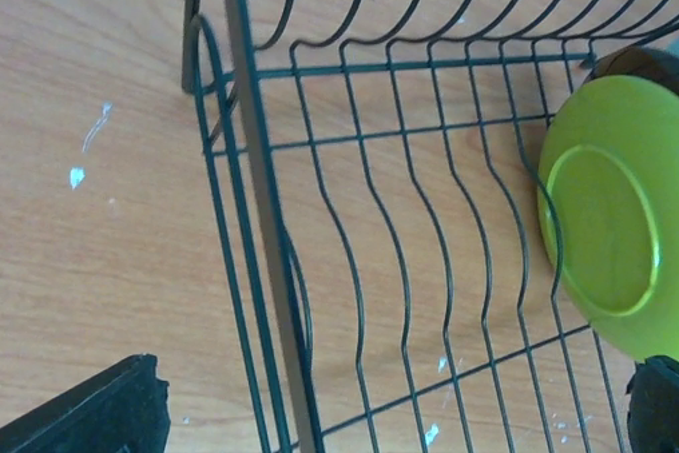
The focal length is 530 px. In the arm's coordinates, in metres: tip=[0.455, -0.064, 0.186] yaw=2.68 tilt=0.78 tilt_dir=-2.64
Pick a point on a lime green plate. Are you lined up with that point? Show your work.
Lime green plate: pixel (640, 179)
Where the gripper would land if lowered straight down: (219, 333)
Error right in the image ≈ 0.159 m
Error up in the image ≈ 0.068 m
Image right, in the arm's axes = (cos(yaw), sin(yaw)) = (cos(2.68), sin(2.68)) = (-0.895, 0.445)
Image up, in the arm's axes = (-sin(yaw), cos(yaw)) = (-0.445, -0.895)
Move = error right * image right + error up * image up = 0.159 * (-0.895, 0.445) + 0.068 * (-0.445, -0.895) = (-0.173, 0.010) m
Target = tip + move = (0.455, -0.064) + (-0.173, 0.010) = (0.282, -0.054) m
Distance to move = sqrt((-0.173)^2 + 0.010^2) = 0.173 m
Lined up (within 0.02 m)? 0.173 >= 0.02, so no
